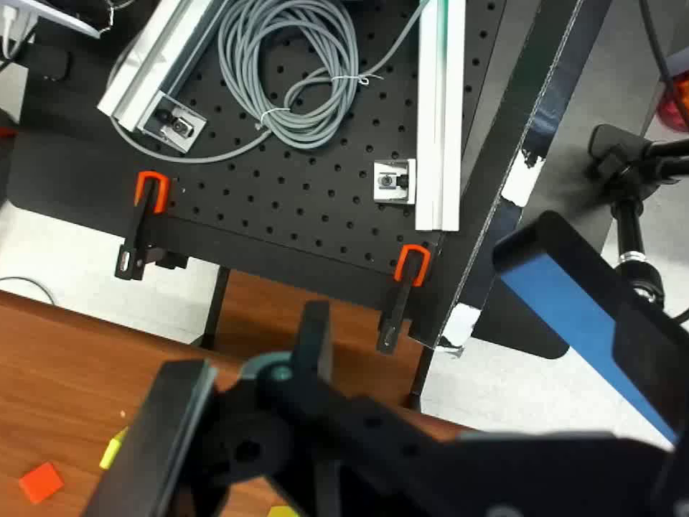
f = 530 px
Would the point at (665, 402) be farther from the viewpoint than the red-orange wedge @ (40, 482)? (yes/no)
no
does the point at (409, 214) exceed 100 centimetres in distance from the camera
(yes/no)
no
